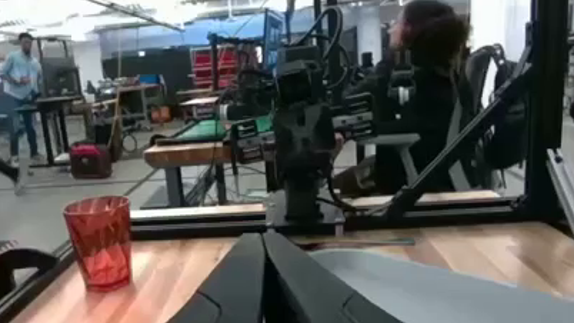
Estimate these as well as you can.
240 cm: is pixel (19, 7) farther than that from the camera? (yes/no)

Yes

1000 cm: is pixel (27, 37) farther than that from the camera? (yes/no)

No

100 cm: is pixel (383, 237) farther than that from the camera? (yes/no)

No

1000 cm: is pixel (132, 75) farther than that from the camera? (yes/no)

No

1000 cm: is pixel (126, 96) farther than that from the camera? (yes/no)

No

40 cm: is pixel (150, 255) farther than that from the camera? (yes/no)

Yes

